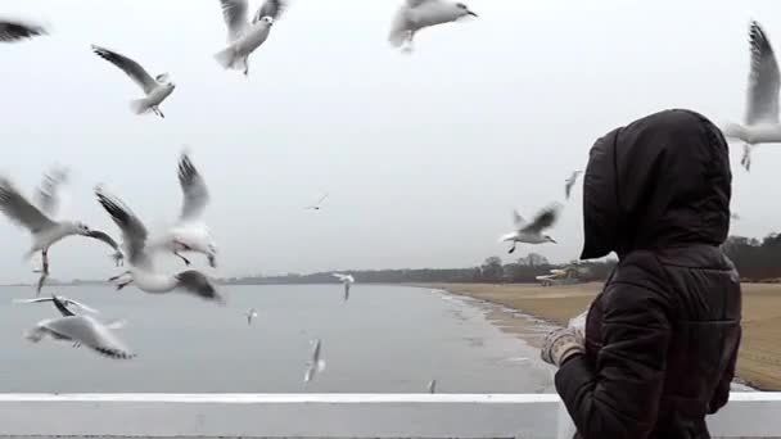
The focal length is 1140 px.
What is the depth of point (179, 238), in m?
4.18
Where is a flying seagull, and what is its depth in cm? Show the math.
Pixel: (144, 258)
Edges: (95, 194), (222, 302)
Span in the image = √((222 - 95)² + (302 - 194)²) = 167 px
Actual span ≈ 60.0 cm
Distance from the camera = focal length · actual span / span in the image = 1140 · 60.0 / 167 = 409.6 cm
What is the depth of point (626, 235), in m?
2.86
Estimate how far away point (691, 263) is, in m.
2.79
